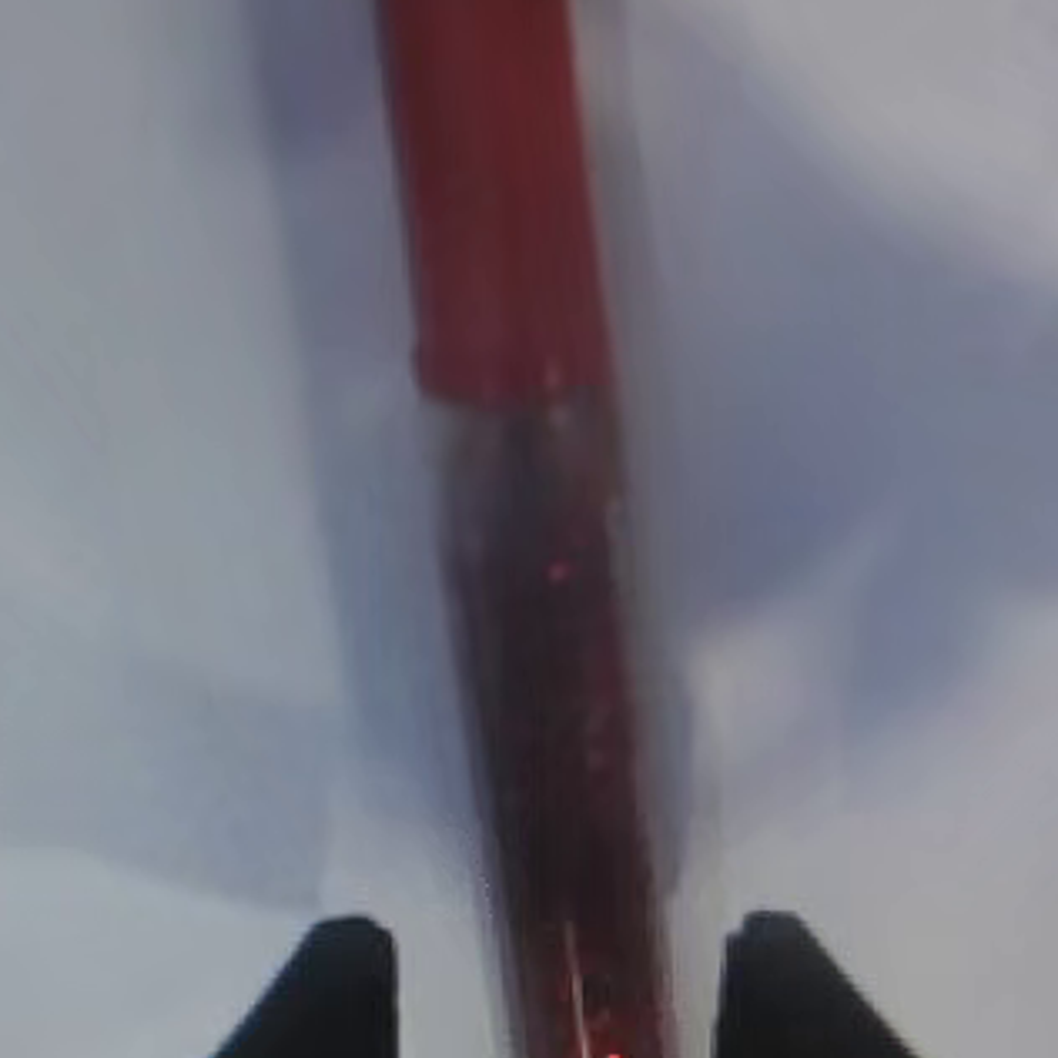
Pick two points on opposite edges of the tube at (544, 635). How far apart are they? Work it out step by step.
Actual span ≈ 1.4 cm
Opposite edges: (454, 646), (637, 624)
Span in pixels = √((637 − 454)² + (646 − 624)²) = 184 px
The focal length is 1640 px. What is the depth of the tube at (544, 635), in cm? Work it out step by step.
Depth = focal length × actual span ÷ span in pixels = 1640 × 1.4 ÷ 184 = 12.5 cm
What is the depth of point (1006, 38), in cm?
11.2
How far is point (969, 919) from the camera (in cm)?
14.4
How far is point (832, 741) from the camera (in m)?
0.14
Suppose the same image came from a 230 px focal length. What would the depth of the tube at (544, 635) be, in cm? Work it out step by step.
Depth = focal length × actual span ÷ span in pixels = 230 × 1.4 ÷ 184 = 1.8 cm
